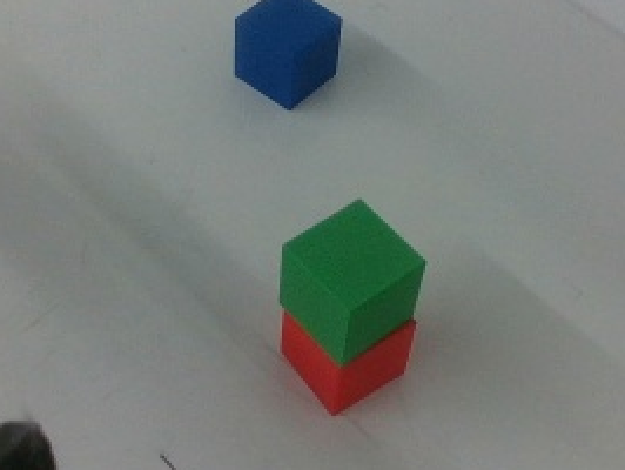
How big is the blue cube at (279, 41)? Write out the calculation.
Actual size ≈ 7.4 cm
Edges: (239, 14), (333, 77)
Apparent size = sqrt((333 - 239)^2 + (77 - 14)^2) = 113 px
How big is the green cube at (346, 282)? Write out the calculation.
Actual size ≈ 6.7 cm
Edges: (303, 326), (396, 233)
Apparent size = sqrt((396 - 303)^2 + (326 - 233)^2) = 132 px
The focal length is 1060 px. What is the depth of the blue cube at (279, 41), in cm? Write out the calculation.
Depth = focal length * actual size / apparent size = 1060 * 7.4 / 113 = 69.4 cm
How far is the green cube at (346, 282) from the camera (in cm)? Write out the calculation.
Depth = focal length * actual size / apparent size = 1060 * 6.7 / 132 = 53.8 cm
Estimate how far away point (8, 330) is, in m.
0.578
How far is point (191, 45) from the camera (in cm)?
71.7
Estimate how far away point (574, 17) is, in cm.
76.9
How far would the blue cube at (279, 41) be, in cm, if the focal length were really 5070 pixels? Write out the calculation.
Depth = focal length * actual size / apparent size = 5070 * 7.4 / 113 = 332.0 cm
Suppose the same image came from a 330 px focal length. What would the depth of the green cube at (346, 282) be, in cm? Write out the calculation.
Depth = focal length * actual size / apparent size = 330 * 6.7 / 132 = 16.8 cm
